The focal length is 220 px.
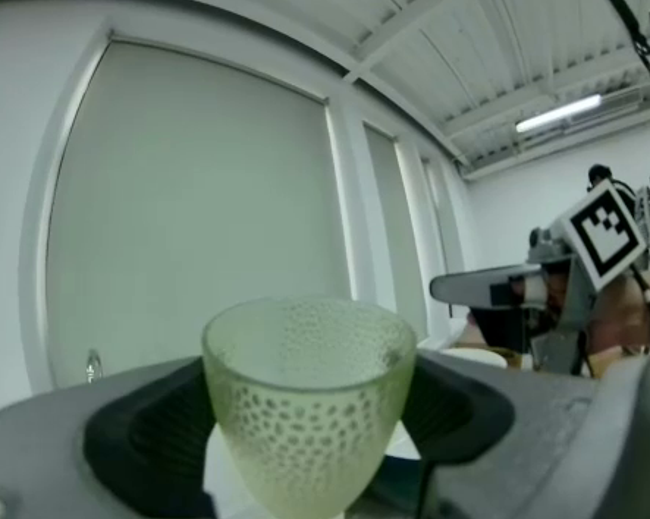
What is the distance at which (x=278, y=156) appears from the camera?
1.40 meters

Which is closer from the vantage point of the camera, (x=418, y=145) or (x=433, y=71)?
(x=433, y=71)

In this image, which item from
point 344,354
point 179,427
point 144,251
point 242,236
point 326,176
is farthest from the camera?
point 326,176

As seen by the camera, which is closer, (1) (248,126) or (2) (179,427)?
(2) (179,427)

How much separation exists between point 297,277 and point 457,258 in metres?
2.68

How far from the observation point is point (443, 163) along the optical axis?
327.0cm

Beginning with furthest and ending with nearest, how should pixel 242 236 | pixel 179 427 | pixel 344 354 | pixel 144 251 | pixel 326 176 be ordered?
pixel 326 176, pixel 242 236, pixel 144 251, pixel 344 354, pixel 179 427

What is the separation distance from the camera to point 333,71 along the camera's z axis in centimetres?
176.7

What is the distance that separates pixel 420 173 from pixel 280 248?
2.12 m

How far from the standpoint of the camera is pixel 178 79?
0.96 metres

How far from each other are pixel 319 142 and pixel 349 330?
1.88 meters

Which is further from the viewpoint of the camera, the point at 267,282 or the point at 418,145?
the point at 418,145

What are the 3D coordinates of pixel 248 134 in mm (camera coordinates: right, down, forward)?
(-486, -832, 1269)

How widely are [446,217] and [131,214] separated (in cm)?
360.1

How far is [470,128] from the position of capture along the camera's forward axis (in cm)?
270.2

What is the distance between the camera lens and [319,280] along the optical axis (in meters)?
1.47

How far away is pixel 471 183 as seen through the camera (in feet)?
13.17

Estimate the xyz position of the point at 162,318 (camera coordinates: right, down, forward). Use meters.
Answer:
(-0.718, 0.280, 0.817)

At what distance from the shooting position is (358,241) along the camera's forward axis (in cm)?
169.4

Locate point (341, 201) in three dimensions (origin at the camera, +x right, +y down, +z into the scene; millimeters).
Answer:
(136, -468, 1761)

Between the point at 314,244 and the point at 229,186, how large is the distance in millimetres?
663

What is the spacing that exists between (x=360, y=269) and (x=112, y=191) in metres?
1.62

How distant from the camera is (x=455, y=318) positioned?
2663 mm
